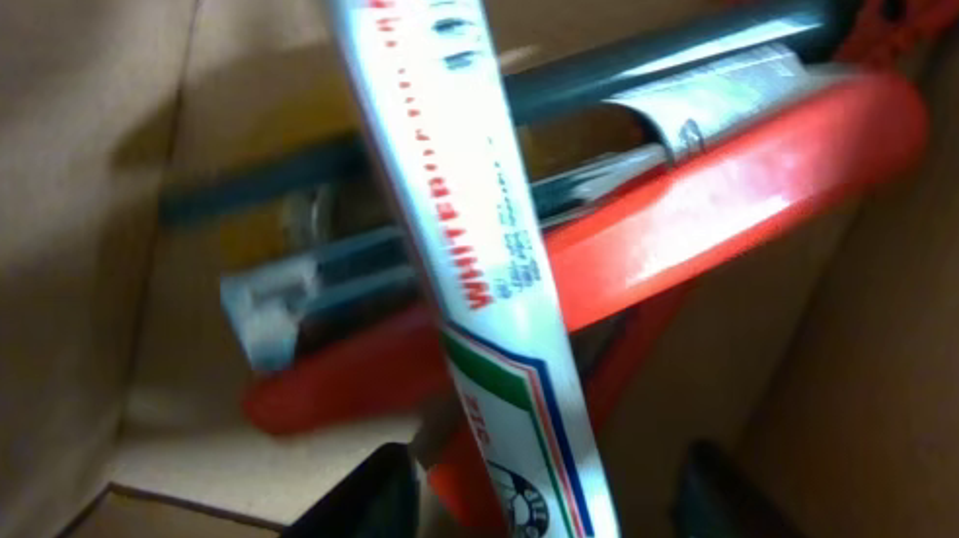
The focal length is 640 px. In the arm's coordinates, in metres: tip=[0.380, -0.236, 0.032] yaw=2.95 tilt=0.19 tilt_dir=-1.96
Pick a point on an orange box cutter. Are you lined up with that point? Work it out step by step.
Orange box cutter: at (837, 143)
Where the gripper would land: (530, 478)
Gap right in the image ≈ 0.046 m
Gap up in the image ≈ 0.050 m
Image right, in the arm's axes = (cos(yaw), sin(yaw)) = (cos(2.95), sin(2.95)) = (-0.982, 0.190)
Image up, in the arm's axes = (-sin(yaw), cos(yaw)) = (-0.190, -0.982)
Move = gap right · image right + gap up · image up = 0.046 · (-0.982, 0.190) + 0.050 · (-0.190, -0.982) = (-0.055, -0.040) m
New position = tip + move = (0.380, -0.236) + (-0.055, -0.040) = (0.325, -0.276) m
Distance to move = √((-0.055)² + (-0.040)²) = 0.068 m
Lined up (within 0.02 m)? 0.068 ≥ 0.02, so no
